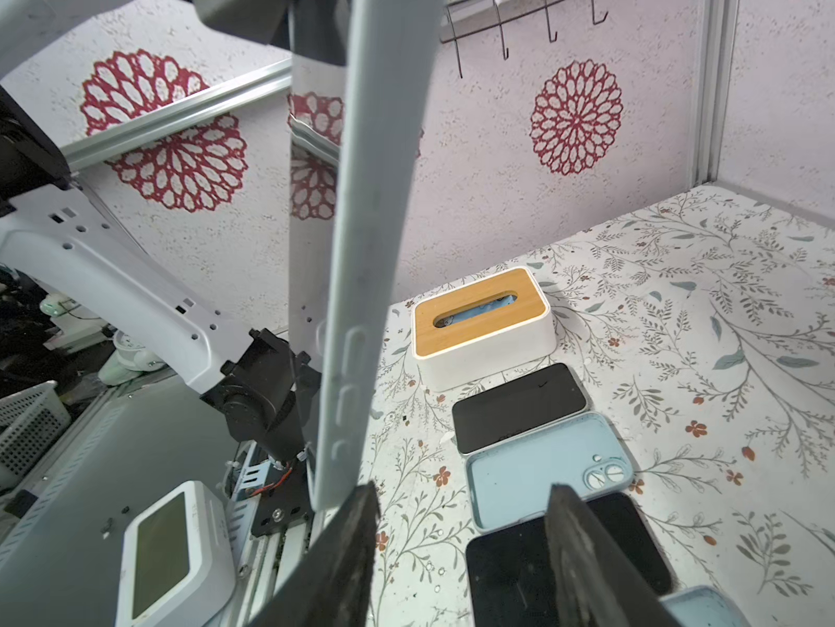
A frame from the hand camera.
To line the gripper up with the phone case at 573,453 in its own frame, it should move 4.2 inches to the right and 7.3 inches down.
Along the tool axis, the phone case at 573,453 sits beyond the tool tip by 7.3 inches.
